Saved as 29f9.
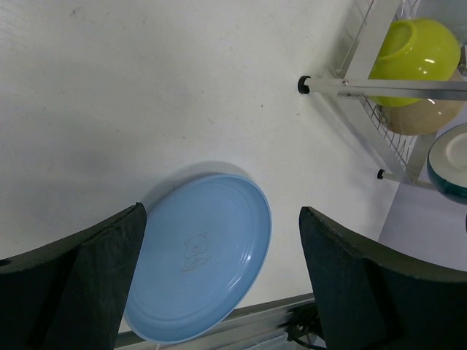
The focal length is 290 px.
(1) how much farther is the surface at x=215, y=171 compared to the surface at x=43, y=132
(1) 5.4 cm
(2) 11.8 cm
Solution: 2
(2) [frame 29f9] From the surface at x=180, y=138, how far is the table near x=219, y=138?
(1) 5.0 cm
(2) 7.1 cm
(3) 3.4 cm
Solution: 1
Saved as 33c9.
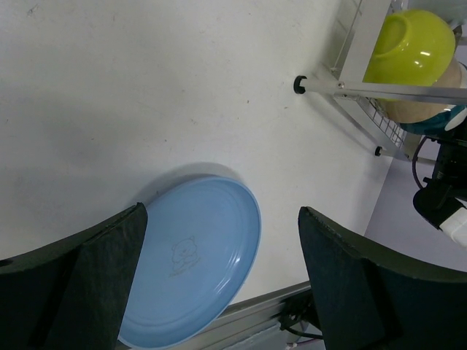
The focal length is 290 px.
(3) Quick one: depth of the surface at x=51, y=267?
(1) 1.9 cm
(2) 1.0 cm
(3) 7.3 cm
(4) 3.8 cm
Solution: 3
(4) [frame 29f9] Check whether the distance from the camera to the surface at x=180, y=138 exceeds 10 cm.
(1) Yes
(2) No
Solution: 1
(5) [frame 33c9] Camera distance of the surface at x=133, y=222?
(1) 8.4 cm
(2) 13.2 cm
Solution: 2
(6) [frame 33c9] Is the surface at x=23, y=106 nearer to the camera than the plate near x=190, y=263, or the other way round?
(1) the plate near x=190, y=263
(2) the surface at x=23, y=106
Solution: 2
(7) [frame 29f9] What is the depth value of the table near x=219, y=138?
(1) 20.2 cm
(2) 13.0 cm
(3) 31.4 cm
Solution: 3
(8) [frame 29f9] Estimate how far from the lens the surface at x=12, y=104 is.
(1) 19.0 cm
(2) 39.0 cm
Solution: 1
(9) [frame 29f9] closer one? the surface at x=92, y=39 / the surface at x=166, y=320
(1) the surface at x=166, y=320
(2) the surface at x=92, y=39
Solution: 2
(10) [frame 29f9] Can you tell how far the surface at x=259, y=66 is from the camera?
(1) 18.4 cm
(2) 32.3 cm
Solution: 2
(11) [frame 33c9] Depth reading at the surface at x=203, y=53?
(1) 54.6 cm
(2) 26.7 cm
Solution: 2
